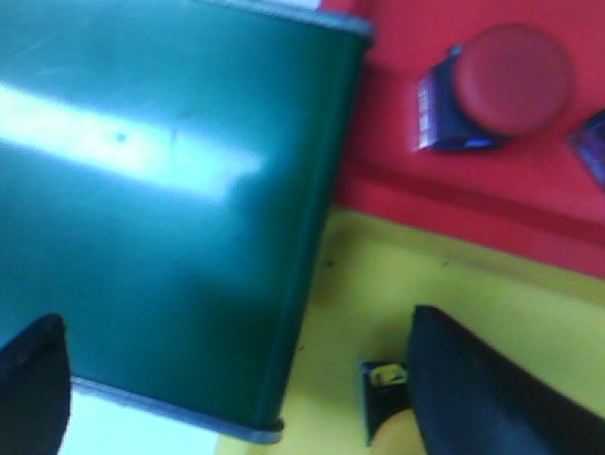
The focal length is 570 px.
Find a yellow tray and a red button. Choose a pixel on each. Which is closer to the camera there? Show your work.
Yellow tray: at (542, 313), depth ≈ 26.4 cm
Red button: at (514, 72), depth ≈ 19.0 cm
Comparison: 19.0 < 26.4
Closer to the camera: red button
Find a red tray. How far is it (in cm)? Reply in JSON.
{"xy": [526, 200], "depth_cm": 26.4}
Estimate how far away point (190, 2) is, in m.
0.206
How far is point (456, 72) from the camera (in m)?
0.197
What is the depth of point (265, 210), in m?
0.205
